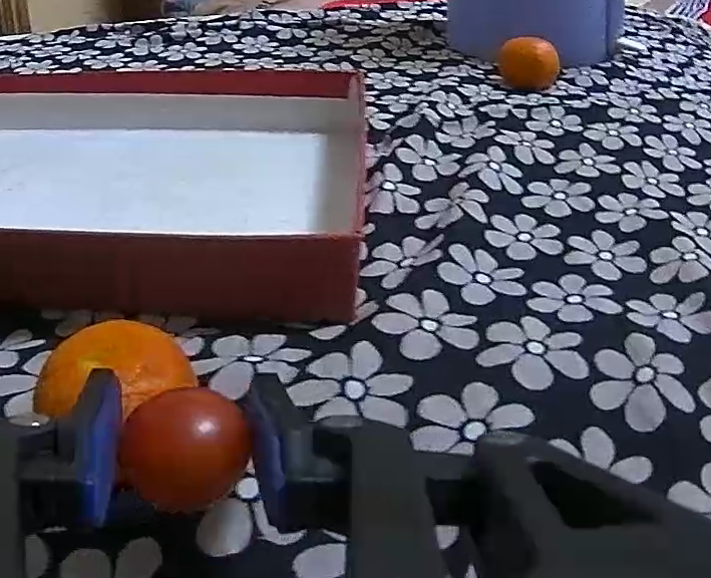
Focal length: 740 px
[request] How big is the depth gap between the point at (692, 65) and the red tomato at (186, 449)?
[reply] 17.2 in.
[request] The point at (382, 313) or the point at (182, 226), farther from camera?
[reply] The point at (182, 226).
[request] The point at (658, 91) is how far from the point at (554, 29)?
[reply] 4.0 in.
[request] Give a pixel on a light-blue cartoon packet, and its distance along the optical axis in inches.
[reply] Light-blue cartoon packet not found.
